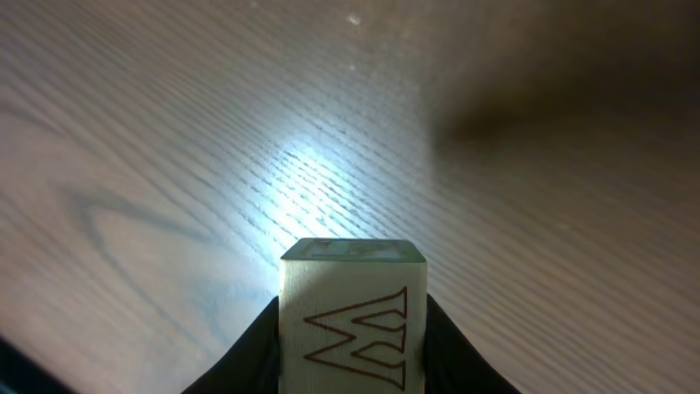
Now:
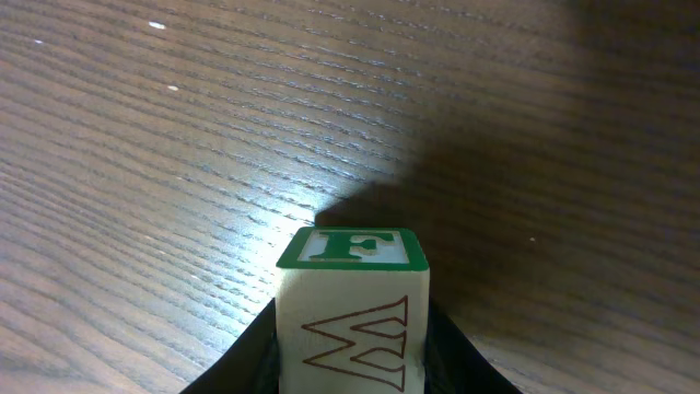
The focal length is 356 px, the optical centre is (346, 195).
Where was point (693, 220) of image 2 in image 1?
[662, 239]
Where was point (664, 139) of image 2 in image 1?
[664, 189]
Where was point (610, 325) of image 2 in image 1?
[591, 287]
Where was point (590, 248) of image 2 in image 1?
[595, 241]
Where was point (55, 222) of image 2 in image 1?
[228, 136]
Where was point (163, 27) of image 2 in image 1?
[356, 22]
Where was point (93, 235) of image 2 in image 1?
[257, 152]
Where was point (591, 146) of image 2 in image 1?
[619, 181]
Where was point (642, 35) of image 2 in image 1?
[677, 124]
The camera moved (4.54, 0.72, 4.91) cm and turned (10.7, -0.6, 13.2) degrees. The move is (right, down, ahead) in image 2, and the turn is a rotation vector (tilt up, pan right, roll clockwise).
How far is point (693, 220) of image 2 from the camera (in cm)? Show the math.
Same point in image 1: (662, 239)
Lens distortion: small
Corrected for the turn = (662, 239) rotated by (-10.7, 0.6, -13.2) degrees = (685, 231)
Disparity in y = 231 - 220 = 11 px
Pixels from centre = 231 - 195 = 36 px
Depth = (focal length * move down - pixels from centre * move ahead) / disparity = (356 * 0.72 - 36 * 4.91) / 11 = (256.32 - 176.76) / 11 = 79.56 / 11 = 7.2 cm
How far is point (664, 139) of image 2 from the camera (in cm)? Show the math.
Same point in image 1: (664, 189)
Lens distortion: small
Corrected for the turn = (664, 189) rotated by (-10.7, 0.6, -13.2) degrees = (667, 182)
Disparity in y = 182 - 139 = 43 px
Pixels from centre = 182 - 195 = -13 px
Depth = (focal length * move down - pixels from centre * move ahead) / disparity = (356 * 0.72 - (-13) * 4.91) / 43 = (256.32 - (-63.83)) / 43 = 320.15 / 43 = 7.4 cm
